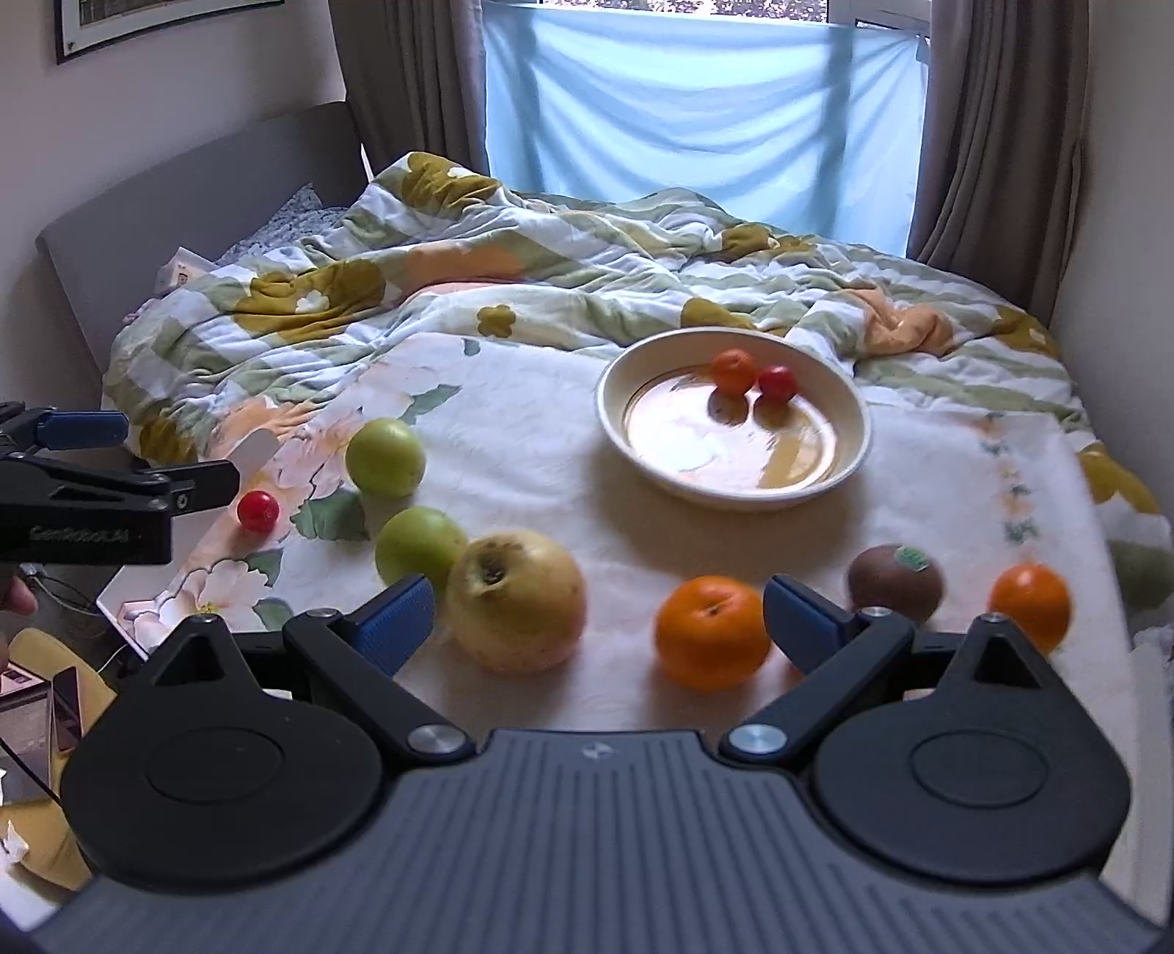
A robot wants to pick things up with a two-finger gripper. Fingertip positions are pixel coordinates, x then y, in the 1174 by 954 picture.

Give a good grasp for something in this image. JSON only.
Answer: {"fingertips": [[233, 519], [293, 520]]}

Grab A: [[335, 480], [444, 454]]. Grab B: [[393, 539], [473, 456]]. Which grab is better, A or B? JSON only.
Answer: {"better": "A", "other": "misses"}

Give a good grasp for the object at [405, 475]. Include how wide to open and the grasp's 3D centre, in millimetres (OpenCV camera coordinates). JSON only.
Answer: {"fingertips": [[340, 492], [440, 452]], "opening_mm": 74, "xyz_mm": [-135, 14, 346]}

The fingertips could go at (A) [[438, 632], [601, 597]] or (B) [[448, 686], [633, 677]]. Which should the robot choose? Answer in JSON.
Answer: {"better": "A", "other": "misses"}

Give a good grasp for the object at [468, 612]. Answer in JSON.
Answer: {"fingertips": [[429, 631], [607, 587]]}

